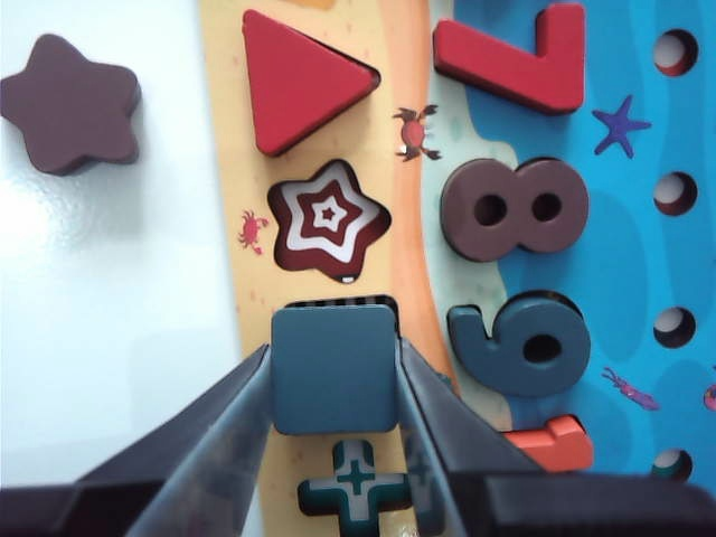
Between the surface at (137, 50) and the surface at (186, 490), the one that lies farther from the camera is the surface at (137, 50).
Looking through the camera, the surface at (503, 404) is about 0.157 m away.
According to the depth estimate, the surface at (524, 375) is 0.147 m from the camera.
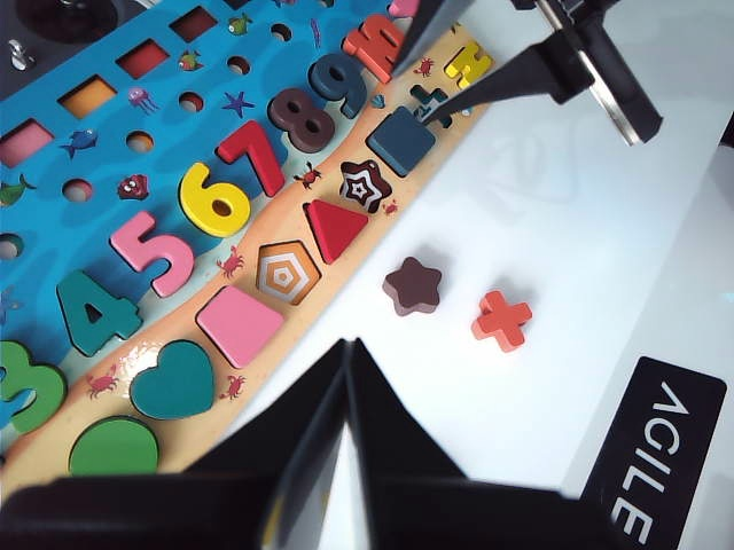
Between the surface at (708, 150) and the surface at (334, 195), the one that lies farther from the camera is the surface at (708, 150).
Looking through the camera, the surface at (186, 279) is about 0.286 m away.
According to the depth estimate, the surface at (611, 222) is 0.418 m from the camera.
